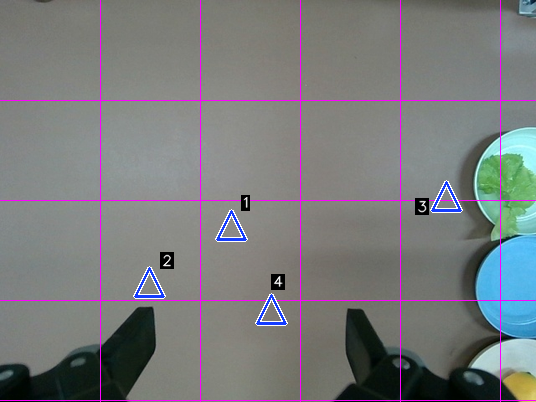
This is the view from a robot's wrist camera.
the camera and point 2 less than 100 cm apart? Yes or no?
yes
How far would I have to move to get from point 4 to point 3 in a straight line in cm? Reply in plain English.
roughly 40 cm
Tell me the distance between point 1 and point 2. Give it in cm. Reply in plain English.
It's about 20 cm.
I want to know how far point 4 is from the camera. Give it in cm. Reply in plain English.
64 cm from the camera.
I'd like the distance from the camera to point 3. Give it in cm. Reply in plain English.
Depth: 62 cm.
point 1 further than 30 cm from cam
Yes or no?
yes
